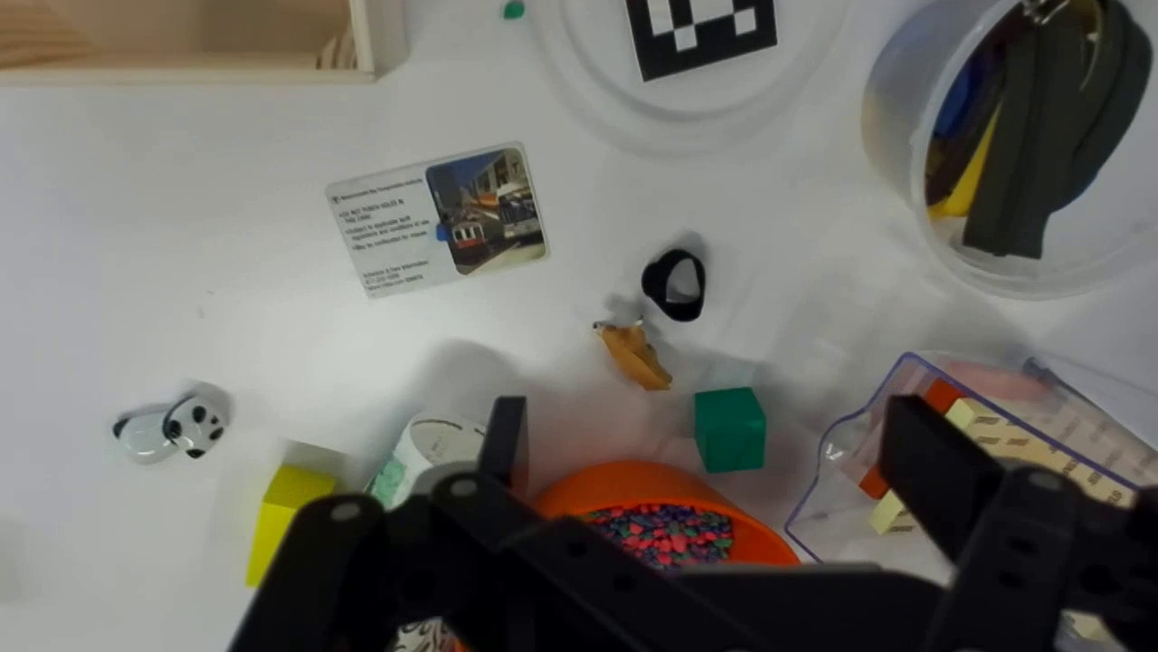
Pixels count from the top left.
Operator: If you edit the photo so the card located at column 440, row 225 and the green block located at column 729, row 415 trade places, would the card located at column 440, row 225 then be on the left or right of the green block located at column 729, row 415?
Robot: Right.
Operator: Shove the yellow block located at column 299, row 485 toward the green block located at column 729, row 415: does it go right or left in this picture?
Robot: Right.
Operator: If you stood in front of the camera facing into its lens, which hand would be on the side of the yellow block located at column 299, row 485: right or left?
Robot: Right.
